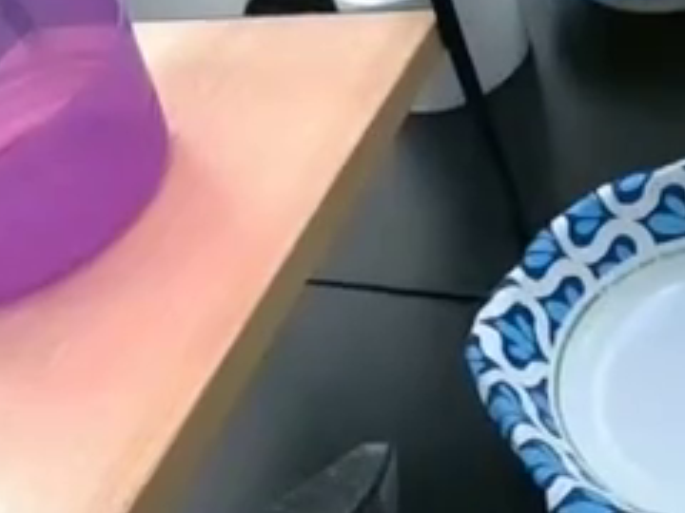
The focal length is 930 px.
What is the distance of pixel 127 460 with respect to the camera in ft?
0.733

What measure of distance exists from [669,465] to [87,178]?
0.708ft

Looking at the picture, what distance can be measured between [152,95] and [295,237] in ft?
0.245

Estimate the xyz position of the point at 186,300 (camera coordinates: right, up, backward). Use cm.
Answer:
(-4.0, -1.2, -25.6)

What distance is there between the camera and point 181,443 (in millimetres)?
225

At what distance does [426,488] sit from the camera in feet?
1.182

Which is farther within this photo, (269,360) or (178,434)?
(269,360)

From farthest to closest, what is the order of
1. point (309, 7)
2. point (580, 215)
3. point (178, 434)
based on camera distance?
point (309, 7)
point (580, 215)
point (178, 434)

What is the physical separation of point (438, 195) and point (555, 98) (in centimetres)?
8.9

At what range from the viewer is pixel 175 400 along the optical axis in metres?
0.231

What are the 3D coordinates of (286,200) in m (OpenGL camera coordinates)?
(-0.015, 0.015, -0.271)

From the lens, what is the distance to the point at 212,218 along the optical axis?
0.279 meters

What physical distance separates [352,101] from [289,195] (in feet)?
0.139

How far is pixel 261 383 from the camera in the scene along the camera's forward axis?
1.439 feet

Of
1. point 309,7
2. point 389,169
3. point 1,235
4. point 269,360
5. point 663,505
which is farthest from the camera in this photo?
point 309,7

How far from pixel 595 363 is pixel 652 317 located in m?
0.032

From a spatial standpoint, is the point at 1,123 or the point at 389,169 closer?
the point at 1,123

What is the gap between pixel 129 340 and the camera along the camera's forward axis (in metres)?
0.254

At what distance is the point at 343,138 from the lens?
28.4 cm

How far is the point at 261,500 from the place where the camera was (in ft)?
1.279

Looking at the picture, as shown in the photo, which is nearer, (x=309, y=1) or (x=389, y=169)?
(x=389, y=169)

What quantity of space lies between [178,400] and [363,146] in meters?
0.097

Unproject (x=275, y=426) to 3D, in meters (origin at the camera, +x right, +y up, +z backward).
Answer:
(-0.028, -0.076, -0.416)
